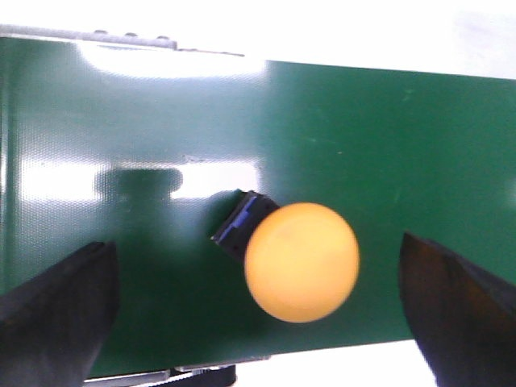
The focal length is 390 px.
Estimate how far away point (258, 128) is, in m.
0.20
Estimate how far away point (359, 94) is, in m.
0.21
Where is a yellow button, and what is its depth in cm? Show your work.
Position in the image: (301, 260)
Endpoints: (244, 262), (359, 262)
Span in the image = 359 − 244 = 115 px
Physical span ≈ 4.3 cm
Depth = focal length × physical span ÷ span in the image = 390 × 4.3 ÷ 115 = 14.6 cm
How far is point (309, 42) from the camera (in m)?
0.27
